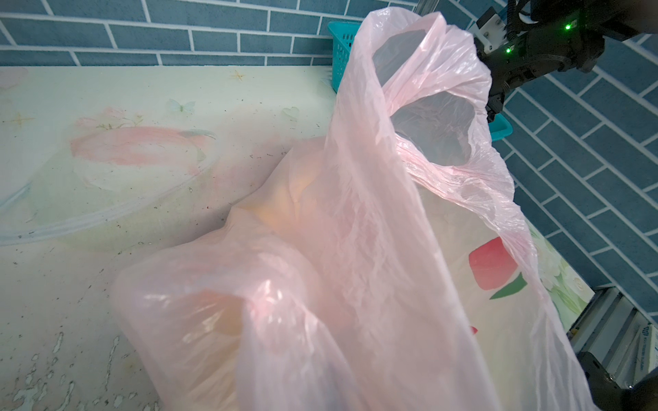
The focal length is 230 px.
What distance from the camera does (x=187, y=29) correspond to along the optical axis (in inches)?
17.21

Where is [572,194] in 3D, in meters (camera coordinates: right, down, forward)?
(0.530, -0.055, 0.486)

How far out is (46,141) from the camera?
302mm

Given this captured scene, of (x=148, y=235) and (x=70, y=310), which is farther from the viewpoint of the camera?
(x=148, y=235)

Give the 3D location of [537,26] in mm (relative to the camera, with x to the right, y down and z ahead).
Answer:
(246, -208, 263)

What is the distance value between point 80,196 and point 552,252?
80.2 centimetres

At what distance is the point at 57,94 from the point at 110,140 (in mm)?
115

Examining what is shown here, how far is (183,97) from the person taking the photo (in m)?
0.402

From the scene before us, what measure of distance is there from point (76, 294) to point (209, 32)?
0.477m

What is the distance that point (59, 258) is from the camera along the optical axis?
0.246 meters

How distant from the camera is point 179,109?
1.274 ft

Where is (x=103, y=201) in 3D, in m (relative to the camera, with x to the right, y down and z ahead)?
(-0.269, -0.024, 0.285)

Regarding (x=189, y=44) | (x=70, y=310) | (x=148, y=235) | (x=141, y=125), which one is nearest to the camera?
(x=70, y=310)

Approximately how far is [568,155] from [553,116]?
0.268 ft

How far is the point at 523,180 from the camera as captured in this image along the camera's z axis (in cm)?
54.9

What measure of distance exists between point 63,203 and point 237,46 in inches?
16.66

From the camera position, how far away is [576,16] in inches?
9.30

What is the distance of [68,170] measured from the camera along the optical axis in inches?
11.50

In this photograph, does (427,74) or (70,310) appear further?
(70,310)

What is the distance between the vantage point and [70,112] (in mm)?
332

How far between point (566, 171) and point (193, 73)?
778 mm

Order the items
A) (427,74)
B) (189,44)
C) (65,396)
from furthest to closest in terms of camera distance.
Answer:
(189,44)
(65,396)
(427,74)
